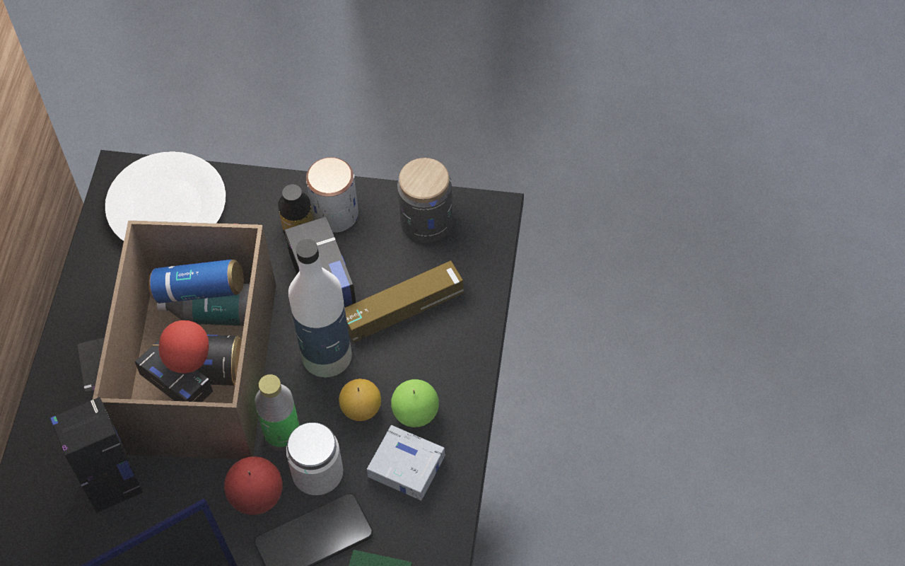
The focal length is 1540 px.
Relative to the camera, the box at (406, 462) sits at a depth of two hundred twenty-two centimetres.
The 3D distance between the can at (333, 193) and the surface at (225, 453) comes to forty-three centimetres.
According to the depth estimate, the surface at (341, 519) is two hundred twenty centimetres from the camera.
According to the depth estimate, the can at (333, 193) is two hundred thirty-seven centimetres from the camera.
